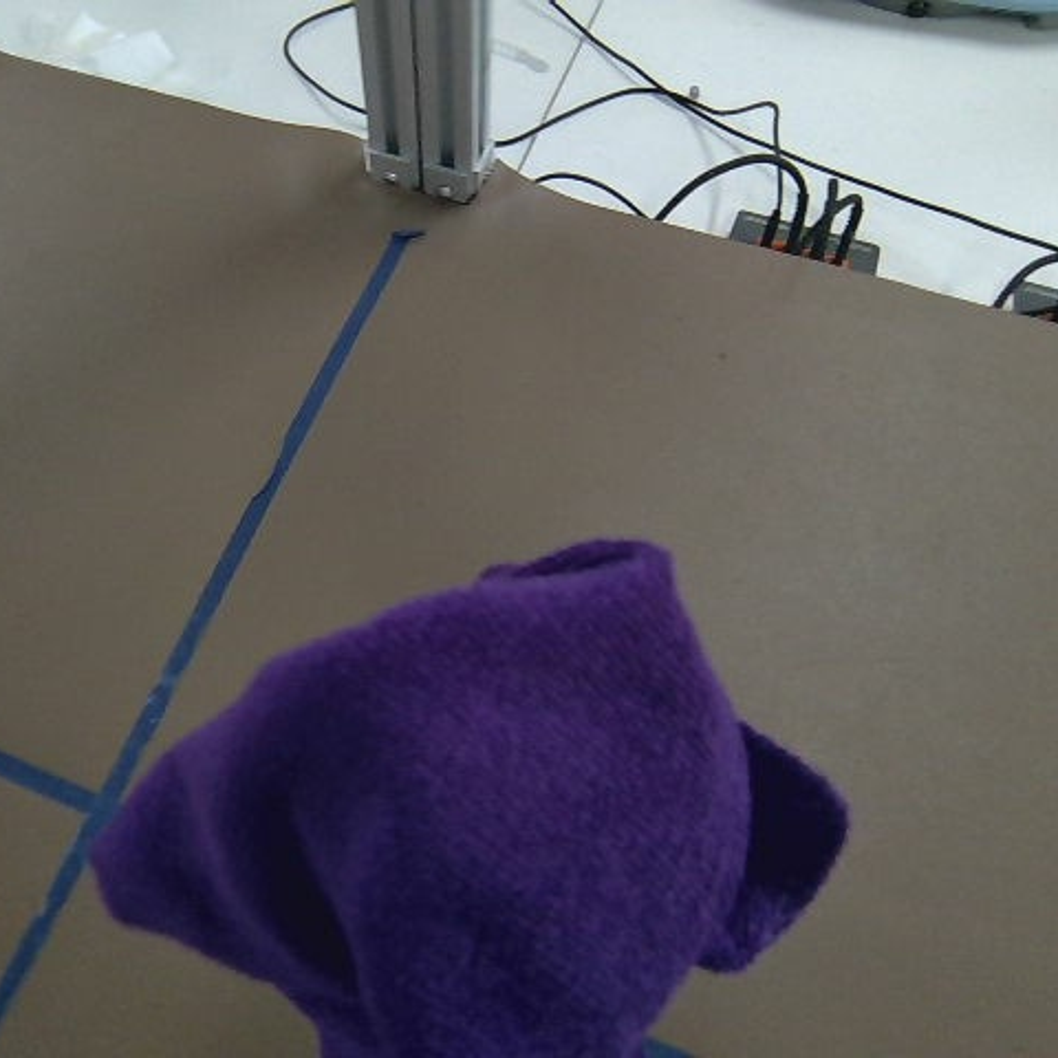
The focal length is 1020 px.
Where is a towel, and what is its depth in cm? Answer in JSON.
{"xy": [530, 761], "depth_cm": 11.9}
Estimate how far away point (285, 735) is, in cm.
12.5
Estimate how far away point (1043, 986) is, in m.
0.379
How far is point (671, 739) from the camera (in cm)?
12.5
